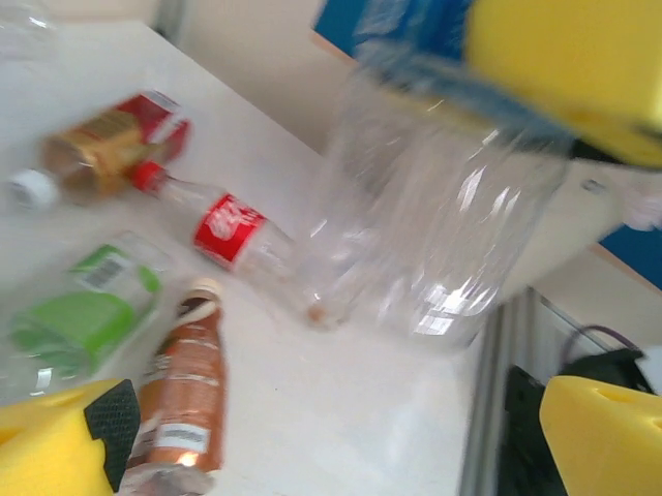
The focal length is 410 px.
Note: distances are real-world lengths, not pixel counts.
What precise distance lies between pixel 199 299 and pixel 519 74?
0.29 meters

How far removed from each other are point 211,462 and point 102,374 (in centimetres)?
11.4

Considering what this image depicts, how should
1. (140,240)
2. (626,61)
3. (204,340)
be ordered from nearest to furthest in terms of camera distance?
(626,61)
(204,340)
(140,240)

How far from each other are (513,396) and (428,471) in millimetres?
163

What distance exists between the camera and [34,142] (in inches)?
15.52

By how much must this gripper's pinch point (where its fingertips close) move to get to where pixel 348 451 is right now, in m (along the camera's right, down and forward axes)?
(0.012, 0.134, 0.242)

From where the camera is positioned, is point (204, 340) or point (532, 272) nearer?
point (204, 340)

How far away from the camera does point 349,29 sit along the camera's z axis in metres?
0.60

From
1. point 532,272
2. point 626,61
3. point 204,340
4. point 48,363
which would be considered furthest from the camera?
point 532,272

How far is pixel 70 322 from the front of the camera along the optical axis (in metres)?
0.25

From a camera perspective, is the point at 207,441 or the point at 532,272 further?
the point at 532,272

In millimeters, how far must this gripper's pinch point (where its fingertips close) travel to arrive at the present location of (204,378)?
194

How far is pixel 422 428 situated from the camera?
0.39 m

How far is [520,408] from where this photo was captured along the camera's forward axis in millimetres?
445

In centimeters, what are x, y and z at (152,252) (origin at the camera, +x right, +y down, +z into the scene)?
(-13.7, 0.4, 30.9)

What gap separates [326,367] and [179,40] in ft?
2.09

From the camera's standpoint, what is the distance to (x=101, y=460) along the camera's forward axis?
8.1 cm

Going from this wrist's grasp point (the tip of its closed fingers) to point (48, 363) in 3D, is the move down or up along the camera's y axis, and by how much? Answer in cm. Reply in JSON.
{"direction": "down", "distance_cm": 3.3}

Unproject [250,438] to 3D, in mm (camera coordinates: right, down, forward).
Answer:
(-61, 145, 306)

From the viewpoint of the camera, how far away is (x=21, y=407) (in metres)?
0.08

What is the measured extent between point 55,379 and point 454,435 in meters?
0.34

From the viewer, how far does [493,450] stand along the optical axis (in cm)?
40.7

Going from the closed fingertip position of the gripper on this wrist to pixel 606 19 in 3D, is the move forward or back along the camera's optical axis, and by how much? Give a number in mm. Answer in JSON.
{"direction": "back", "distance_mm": 19}

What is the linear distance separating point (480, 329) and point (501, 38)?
1.582ft

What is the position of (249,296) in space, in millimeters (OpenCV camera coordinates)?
(-79, 47, 395)

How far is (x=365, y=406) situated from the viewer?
373mm
